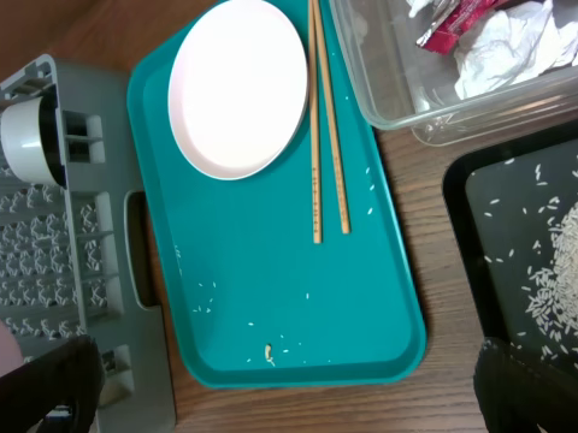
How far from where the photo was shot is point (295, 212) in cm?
39.8

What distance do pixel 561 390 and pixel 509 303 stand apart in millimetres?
267

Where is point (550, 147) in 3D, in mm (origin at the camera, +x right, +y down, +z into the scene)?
(190, -50, 282)

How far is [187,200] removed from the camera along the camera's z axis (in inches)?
18.88

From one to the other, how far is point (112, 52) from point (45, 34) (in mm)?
183

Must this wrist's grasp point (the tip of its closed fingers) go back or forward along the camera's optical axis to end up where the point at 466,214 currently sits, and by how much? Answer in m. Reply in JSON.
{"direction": "forward", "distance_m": 0.219}

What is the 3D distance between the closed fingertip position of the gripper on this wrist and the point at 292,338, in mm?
328

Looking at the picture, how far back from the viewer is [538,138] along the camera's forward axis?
0.931 ft

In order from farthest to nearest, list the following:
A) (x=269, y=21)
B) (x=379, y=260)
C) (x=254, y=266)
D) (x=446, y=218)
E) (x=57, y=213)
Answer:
(x=57, y=213)
(x=254, y=266)
(x=269, y=21)
(x=379, y=260)
(x=446, y=218)

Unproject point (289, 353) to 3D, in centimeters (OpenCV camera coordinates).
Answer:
(0.1, 14.4, 41.2)

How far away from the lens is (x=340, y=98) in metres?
0.37

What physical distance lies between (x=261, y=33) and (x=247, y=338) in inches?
12.94

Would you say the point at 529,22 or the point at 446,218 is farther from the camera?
the point at 446,218

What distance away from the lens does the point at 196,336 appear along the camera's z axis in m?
0.48

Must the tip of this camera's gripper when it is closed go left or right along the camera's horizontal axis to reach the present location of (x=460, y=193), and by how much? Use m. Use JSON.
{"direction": "right", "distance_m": 0.139}

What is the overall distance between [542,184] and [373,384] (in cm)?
21.8

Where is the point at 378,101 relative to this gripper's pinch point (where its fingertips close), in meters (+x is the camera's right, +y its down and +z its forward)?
(0.059, -0.109, 0.158)

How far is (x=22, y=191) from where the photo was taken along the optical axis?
0.65 meters

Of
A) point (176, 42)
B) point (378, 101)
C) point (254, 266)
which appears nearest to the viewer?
point (378, 101)

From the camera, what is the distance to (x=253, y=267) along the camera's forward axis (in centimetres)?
43.0

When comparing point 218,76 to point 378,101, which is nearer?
point 378,101

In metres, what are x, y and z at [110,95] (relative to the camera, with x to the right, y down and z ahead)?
(-0.228, -0.154, 0.494)

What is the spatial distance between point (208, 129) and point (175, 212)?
0.12 metres

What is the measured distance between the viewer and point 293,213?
400 mm

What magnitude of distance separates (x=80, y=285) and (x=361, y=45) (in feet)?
1.27

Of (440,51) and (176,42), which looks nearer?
(440,51)

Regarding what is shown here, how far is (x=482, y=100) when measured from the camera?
0.910ft
